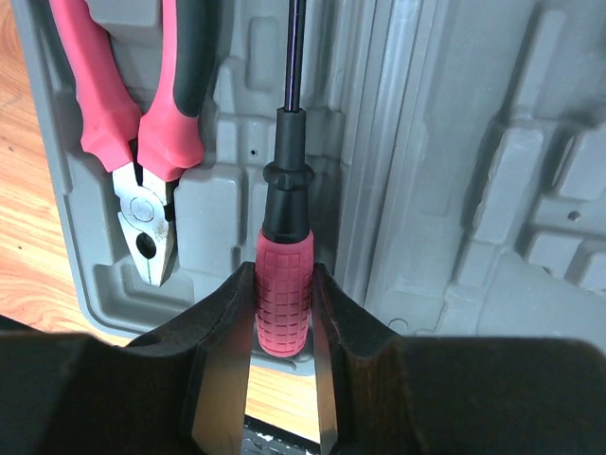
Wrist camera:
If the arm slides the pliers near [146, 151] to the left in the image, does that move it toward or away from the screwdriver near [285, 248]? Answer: away from
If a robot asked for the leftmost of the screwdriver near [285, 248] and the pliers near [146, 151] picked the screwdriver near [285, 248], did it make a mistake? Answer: yes
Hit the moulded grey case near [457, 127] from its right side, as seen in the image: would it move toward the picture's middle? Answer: yes
